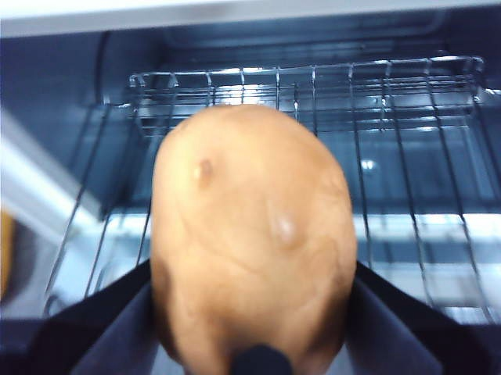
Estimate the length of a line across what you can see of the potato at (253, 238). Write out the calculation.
True span ≈ 5.8 cm
Opposite edges: (253, 105), (253, 345)
Span in the image = 345 - 105 = 240 px
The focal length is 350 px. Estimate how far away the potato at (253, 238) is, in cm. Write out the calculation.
Depth = focal length × true span / span in the image = 350 × 5.8 / 240 = 8.5 cm
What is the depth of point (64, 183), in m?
0.190
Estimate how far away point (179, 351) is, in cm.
8.4
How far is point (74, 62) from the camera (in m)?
0.200
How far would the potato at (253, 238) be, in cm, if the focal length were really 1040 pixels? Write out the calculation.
Depth = focal length × true span / span in the image = 1040 × 5.8 / 240 = 25.1 cm
